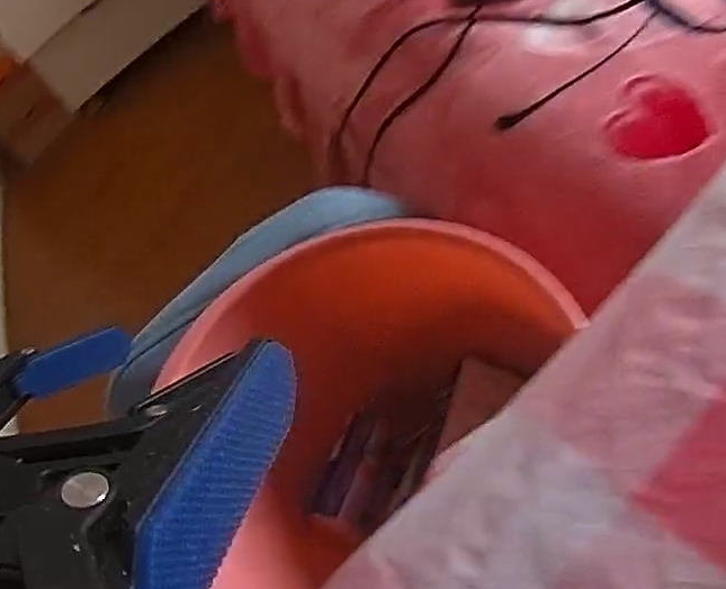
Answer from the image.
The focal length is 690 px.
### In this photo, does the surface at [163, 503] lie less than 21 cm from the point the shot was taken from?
Yes.

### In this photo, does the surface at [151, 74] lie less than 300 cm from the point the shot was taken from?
Yes.

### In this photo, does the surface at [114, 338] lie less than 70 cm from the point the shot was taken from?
Yes.

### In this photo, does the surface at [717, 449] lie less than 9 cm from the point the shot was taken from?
No.

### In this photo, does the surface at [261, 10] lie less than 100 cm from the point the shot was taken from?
Yes.

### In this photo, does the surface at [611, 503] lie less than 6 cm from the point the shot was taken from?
No.

